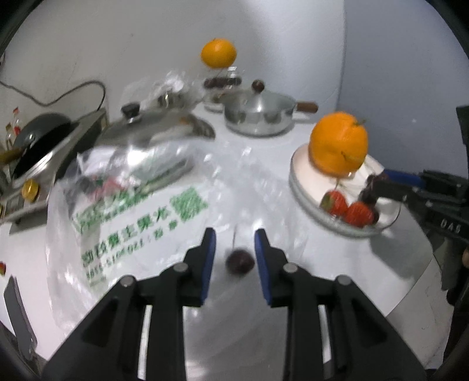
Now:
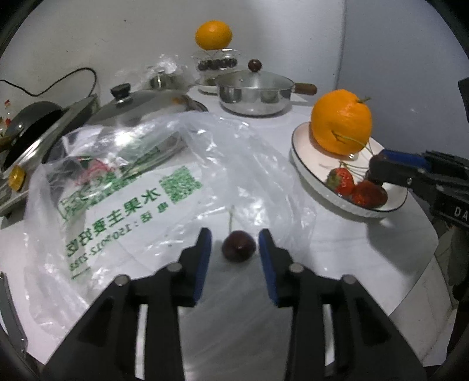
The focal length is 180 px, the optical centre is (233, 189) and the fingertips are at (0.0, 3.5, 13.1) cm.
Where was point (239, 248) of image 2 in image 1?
[241, 262]
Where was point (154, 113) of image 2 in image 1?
[163, 134]
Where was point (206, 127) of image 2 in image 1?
[213, 152]
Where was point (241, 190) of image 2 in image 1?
[243, 210]
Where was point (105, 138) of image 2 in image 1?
[118, 159]
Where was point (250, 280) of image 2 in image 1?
[250, 290]
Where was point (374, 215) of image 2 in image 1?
[366, 233]
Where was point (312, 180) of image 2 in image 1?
[308, 201]
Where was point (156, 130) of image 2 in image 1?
[166, 154]
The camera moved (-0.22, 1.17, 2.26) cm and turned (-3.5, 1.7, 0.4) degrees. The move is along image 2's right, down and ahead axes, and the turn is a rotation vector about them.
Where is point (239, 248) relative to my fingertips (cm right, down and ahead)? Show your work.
Match in image 1: (241, 262)
Lens distortion: small
Without the rotation = (241, 262) rotated by (3.5, -1.7, -0.4) degrees = (236, 249)
Disparity in x = 236 − 239 = -3 px, too small to triangulate
Depth ≈ 13.4 cm
Right of the camera = (x − centre x) × depth / focal length = (239 − 233) × 13.4 / 180 = 0.4 cm
Down from the camera = (y − centre y) × depth / focal length = (248 − 189) × 13.4 / 180 = 4.4 cm
From the fingertips = (right, down, depth) − fingertips = (0.4, 4.4, 13.4) − (0.0, 3.5, 13.1) = (0.4, 0.9, 0.3) cm
Between the fingers? maybe
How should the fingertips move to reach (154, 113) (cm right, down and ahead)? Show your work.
Match in image 1: (163, 134)
Lens distortion: too large to triangulate
Depth ≈ 25.9 cm
Right of the camera ≈ -13.1 cm
Down from the camera ≈ -12.6 cm
From the fingertips = (right, down, depth) − fingertips = (-13.1, -12.6, 25.9) − (0.0, 3.5, 13.1) = (-13.1, -16.1, 12.8) cm
Between the fingers? no
